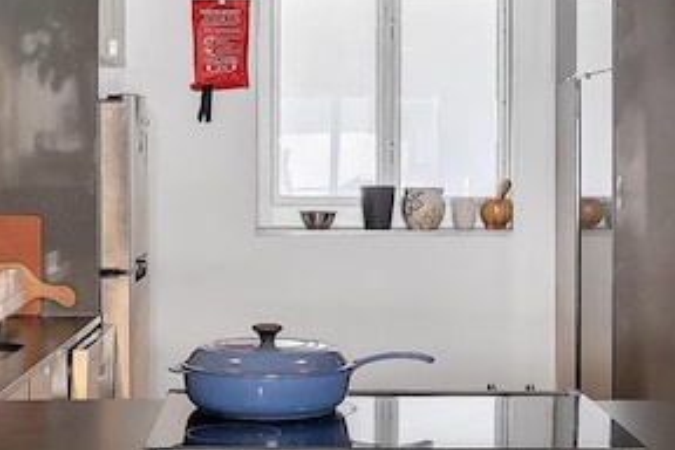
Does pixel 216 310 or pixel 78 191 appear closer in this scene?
pixel 78 191

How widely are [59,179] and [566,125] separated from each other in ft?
6.86

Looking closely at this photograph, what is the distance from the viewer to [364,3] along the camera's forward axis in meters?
6.44

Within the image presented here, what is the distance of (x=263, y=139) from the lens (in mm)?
6389

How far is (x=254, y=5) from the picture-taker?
6.28 metres

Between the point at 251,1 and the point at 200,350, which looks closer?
the point at 200,350

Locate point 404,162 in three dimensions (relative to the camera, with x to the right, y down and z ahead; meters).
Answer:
(0.29, -0.27, 6.48)

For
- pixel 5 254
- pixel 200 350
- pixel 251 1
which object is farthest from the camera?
pixel 251 1

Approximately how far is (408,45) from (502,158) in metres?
0.63

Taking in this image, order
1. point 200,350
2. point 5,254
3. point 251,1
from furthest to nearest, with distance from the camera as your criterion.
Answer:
1. point 251,1
2. point 5,254
3. point 200,350

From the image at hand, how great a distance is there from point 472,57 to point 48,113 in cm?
201

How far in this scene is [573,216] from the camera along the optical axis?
19.8 ft

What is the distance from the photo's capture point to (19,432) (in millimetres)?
2744

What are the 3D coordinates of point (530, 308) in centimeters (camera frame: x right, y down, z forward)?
(81, 35, 635)

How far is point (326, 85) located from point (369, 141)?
301 millimetres

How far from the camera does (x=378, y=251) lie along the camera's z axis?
630 cm

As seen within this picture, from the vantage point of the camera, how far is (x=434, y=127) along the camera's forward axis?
646cm

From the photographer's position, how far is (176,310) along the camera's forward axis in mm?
6284

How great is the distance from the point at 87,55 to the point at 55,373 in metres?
1.38

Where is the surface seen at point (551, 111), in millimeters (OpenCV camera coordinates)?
(902, -479, 6354)

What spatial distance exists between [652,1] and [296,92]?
165 centimetres

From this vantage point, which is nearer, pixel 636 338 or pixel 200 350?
pixel 200 350

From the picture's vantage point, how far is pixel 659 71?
18.1ft
